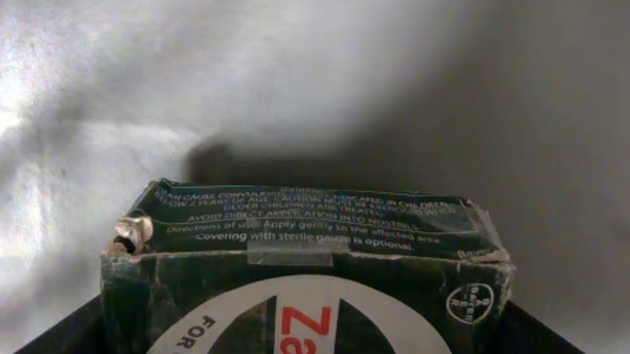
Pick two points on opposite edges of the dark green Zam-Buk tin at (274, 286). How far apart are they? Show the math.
Actual size: about 6.1 cm
Endpoints: (102, 286), (509, 286)
Apparent size = 509 - 102 = 407 px
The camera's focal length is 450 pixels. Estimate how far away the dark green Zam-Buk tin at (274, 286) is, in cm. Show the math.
Depth = focal length * actual size / apparent size = 450 * 6.1 / 407 = 6.7 cm
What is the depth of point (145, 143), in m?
0.097
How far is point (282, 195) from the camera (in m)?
0.081
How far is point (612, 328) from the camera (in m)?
0.127
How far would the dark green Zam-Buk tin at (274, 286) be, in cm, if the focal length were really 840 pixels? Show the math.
Depth = focal length * actual size / apparent size = 840 * 6.1 / 407 = 12.6 cm
